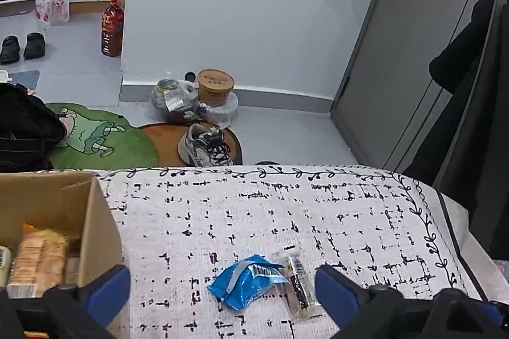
Moving the black bag near (3, 129) away from the photo's centre by pushing: which side is the pusher on, left or right?
Options: left | right
=> right
Would the small blue packet near (250, 277) need a longer hook than the sneaker to pull it in to the camera?
Options: no | yes
=> no
Does reaching the small blue packet near (250, 277) with the camera take a longer move than reaching the sneaker?
Options: yes | no
=> no
